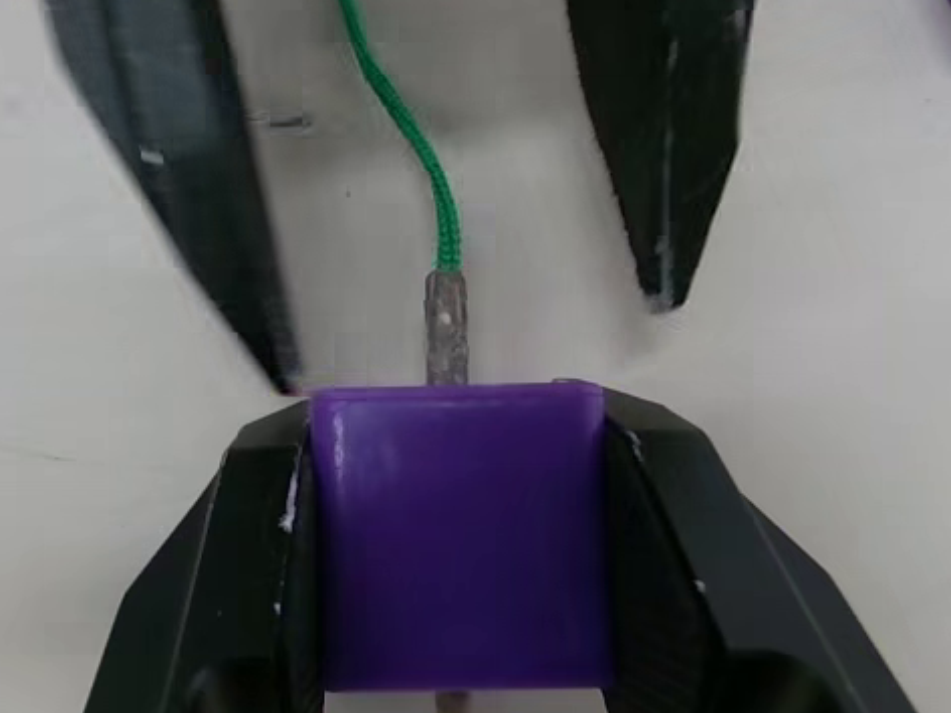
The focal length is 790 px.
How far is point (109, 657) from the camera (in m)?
0.061
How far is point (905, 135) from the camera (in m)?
0.114
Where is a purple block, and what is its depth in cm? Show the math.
Position in the image: (458, 494)
Edges: (456, 388), (465, 689)
Size in pixels = √((465 - 456)² + (689 - 388)²) = 301 px
Real size ≈ 2.9 cm
Distance from the camera = focal length · real size / size in pixels = 790 · 2.9 / 301 = 7.6 cm
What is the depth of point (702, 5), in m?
0.077
